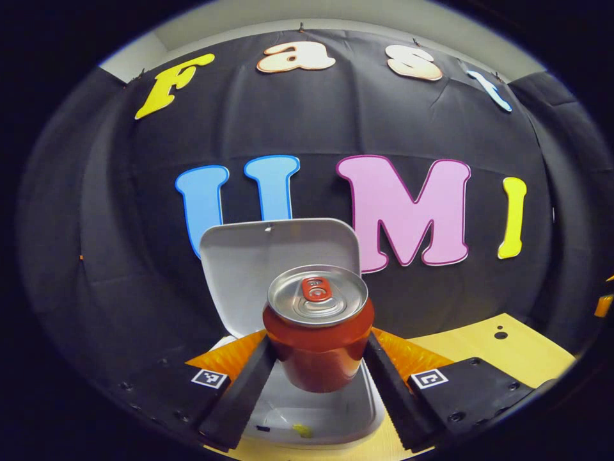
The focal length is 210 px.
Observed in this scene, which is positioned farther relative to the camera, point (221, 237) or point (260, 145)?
point (260, 145)

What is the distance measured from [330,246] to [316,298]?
12.2 centimetres

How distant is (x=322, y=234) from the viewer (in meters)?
0.217

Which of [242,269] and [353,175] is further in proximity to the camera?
[353,175]

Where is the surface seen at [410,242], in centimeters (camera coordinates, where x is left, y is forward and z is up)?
(-25.0, 44.6, -3.1)

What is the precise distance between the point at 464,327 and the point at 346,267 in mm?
701

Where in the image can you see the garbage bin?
(321,416)

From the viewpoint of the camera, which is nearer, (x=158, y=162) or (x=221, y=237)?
(x=221, y=237)

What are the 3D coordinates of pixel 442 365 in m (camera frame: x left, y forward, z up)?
(-0.067, 0.063, -0.077)

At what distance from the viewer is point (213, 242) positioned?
0.229 m

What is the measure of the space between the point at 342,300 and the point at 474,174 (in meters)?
0.568

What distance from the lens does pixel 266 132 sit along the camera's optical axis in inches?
16.87

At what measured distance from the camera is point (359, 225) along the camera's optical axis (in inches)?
17.75

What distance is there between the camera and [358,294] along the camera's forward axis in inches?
4.03

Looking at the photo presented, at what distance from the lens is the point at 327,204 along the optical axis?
451 millimetres

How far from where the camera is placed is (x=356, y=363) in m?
0.104

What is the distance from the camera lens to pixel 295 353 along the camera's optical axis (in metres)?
0.089

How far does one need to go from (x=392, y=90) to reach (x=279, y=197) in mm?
450
